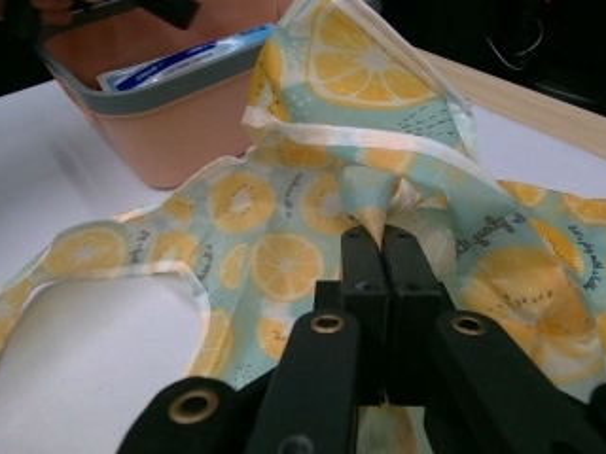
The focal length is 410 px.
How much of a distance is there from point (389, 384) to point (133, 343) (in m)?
0.202

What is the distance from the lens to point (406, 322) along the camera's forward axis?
0.254ft

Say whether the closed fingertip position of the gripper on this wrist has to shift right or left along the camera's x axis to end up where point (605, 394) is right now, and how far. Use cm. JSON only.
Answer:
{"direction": "right", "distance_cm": 2.4}

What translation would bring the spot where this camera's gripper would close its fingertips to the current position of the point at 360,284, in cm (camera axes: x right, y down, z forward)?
(-0.5, 0.3, -3.0)

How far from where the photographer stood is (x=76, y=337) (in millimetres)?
251

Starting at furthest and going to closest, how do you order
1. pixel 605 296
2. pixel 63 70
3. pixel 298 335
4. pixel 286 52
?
pixel 63 70
pixel 605 296
pixel 286 52
pixel 298 335

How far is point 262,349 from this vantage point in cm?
22.3

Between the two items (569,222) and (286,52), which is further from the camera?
(569,222)

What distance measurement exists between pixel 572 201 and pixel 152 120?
0.291m

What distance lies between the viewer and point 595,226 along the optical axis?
24.9 centimetres

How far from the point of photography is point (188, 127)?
312mm

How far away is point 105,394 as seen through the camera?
0.225 metres

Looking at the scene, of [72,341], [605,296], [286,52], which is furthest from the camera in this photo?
[72,341]

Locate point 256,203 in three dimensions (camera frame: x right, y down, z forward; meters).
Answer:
(-0.029, -0.015, 0.268)

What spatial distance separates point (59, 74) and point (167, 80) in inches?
4.04

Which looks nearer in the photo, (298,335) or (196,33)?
(298,335)

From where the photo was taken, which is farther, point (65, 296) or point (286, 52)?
point (65, 296)

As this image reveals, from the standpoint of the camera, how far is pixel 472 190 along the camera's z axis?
0.462 feet

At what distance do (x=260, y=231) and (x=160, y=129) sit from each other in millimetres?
112

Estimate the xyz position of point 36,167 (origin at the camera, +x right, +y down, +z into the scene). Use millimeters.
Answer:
(-239, -54, 386)

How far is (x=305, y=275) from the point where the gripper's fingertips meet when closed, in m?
0.133

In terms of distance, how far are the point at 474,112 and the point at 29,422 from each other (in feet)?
1.286

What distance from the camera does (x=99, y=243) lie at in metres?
0.278

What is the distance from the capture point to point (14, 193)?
0.364 meters

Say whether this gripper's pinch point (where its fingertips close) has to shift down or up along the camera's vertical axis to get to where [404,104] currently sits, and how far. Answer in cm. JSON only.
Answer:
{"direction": "up", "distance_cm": 5.5}

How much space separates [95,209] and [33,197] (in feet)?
0.211

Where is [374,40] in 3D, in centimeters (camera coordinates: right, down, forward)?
(2.7, -7.1, 15.4)
